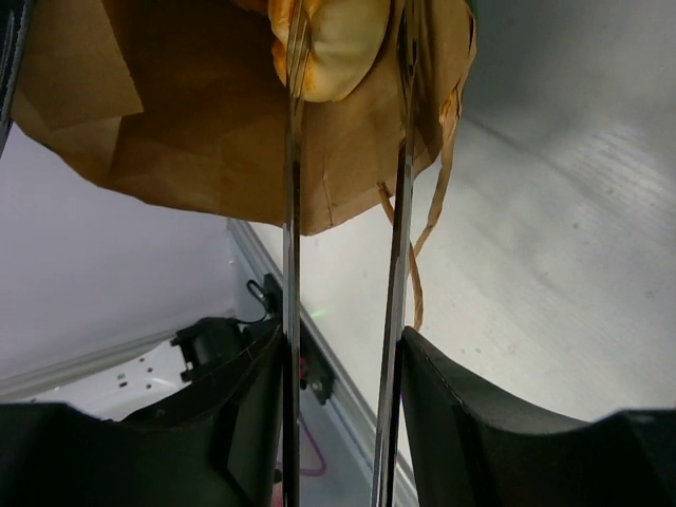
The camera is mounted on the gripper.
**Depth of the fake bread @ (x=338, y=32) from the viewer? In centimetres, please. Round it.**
It's about 18cm away.

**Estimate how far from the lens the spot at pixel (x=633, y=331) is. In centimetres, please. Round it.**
The depth is 18cm.

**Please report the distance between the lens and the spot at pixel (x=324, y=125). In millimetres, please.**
The camera is 226mm from the spot at pixel (x=324, y=125).

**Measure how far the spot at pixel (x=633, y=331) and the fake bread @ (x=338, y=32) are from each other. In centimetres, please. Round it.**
I'd say 18cm.

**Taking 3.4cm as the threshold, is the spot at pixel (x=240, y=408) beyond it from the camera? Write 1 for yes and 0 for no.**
1

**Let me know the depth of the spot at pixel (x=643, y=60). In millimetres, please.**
Its depth is about 151mm.

